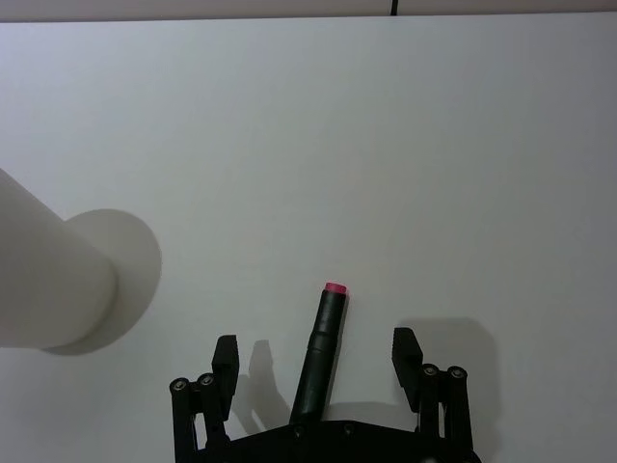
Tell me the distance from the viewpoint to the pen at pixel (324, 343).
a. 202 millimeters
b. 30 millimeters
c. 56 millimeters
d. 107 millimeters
a.

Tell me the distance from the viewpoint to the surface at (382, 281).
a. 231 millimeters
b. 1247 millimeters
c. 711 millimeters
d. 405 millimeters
a.

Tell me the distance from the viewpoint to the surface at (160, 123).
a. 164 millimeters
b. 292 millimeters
b.

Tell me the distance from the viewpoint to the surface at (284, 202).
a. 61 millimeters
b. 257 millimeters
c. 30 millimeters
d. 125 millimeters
b.

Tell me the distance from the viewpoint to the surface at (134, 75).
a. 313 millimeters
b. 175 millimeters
a.

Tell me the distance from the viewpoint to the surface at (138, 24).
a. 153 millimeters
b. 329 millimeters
b.

